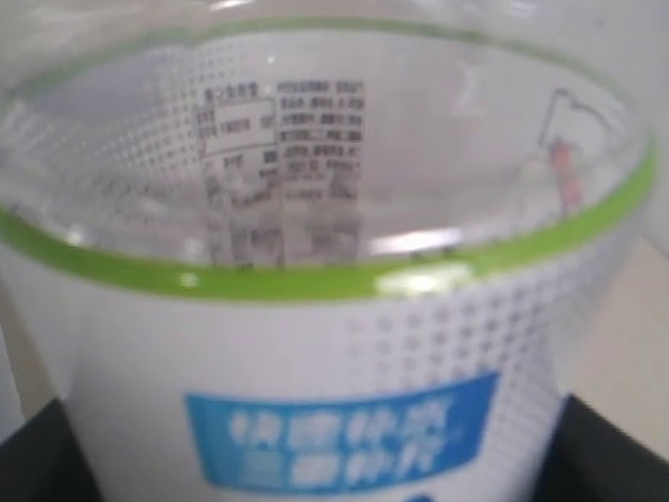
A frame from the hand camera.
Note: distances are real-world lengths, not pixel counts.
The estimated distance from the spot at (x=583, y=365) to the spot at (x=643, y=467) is 0.24 m.
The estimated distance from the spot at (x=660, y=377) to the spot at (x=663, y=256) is 0.09 m.
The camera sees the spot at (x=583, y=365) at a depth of 0.30 m.
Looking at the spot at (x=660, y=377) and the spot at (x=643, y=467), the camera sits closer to the spot at (x=643, y=467).
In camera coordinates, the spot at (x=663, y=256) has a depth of 0.38 m.
